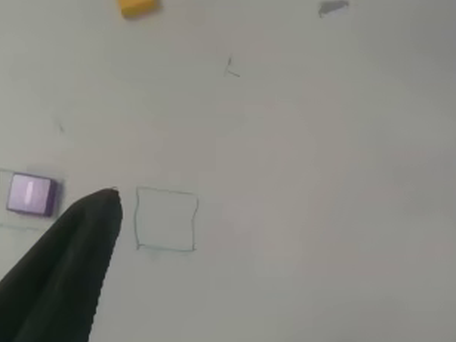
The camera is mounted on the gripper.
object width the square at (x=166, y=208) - 4.9 cm
